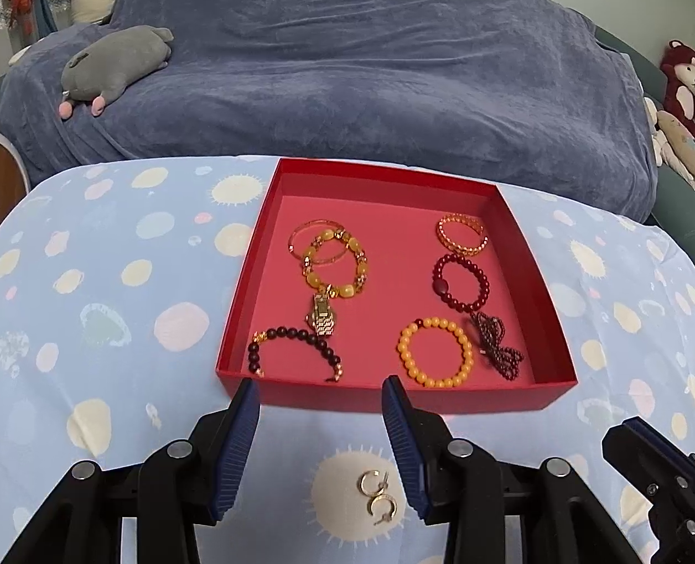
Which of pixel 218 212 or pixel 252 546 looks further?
pixel 218 212

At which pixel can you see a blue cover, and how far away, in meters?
(346, 63), 0.926 meters

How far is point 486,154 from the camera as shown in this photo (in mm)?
816

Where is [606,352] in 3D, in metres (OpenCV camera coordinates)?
(0.272, 0.069, 0.274)

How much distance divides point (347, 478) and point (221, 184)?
0.348m

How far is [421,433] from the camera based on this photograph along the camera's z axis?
0.281 ft

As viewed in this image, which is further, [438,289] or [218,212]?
[218,212]

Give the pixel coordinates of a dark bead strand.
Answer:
(498, 345)

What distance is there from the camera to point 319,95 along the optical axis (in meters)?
0.758

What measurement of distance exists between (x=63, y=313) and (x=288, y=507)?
0.266 m

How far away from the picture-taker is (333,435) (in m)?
0.209

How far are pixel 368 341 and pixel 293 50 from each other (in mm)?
1086

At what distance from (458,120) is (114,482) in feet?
3.060

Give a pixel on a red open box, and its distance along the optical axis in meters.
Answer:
[373,341], 0.261 meters

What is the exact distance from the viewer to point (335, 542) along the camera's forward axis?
0.162 metres

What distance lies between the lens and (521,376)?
0.817ft

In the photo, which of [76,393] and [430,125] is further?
[430,125]

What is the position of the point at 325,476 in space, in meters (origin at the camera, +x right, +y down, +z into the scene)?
(-0.012, 0.123, 0.190)

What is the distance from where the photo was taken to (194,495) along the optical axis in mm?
60

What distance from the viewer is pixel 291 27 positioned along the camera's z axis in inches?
36.00

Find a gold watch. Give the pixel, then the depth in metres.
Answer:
(321, 318), 0.257 metres
